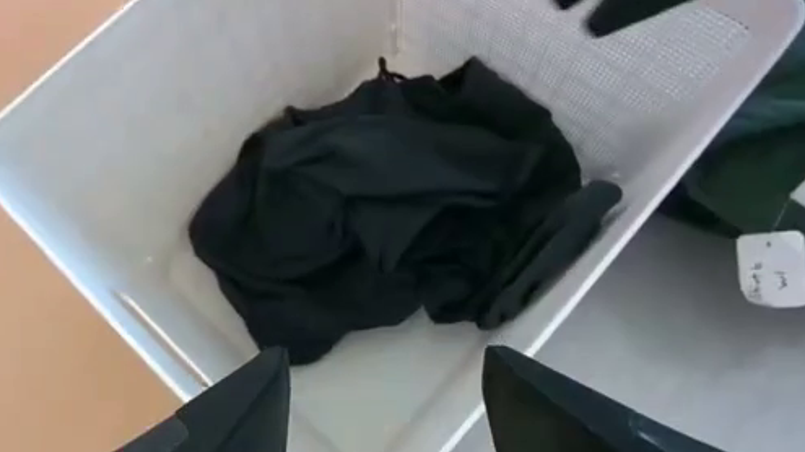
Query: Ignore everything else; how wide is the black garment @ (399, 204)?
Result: Roughly 29.4 cm.
